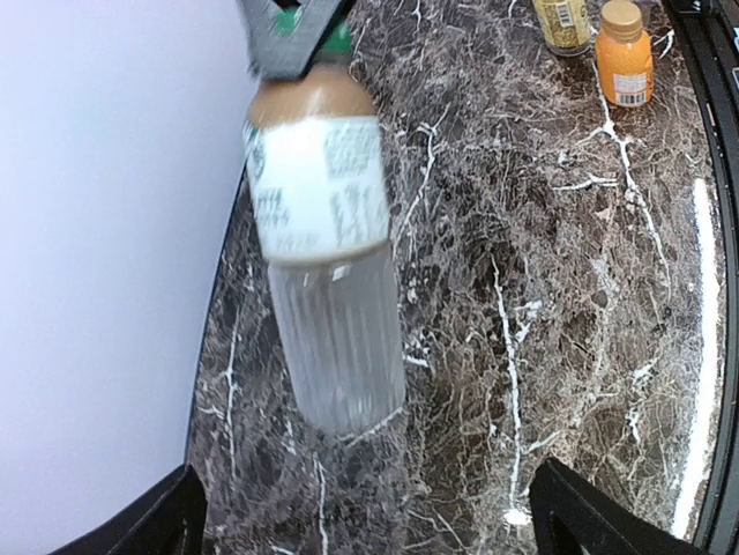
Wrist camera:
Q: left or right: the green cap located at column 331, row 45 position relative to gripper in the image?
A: left
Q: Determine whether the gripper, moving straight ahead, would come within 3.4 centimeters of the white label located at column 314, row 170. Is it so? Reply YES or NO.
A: NO
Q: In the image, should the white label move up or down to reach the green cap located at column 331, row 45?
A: up
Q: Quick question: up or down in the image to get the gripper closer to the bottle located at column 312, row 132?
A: up
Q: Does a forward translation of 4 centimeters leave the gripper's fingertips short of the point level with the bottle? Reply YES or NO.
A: YES
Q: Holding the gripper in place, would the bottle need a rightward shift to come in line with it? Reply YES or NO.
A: YES
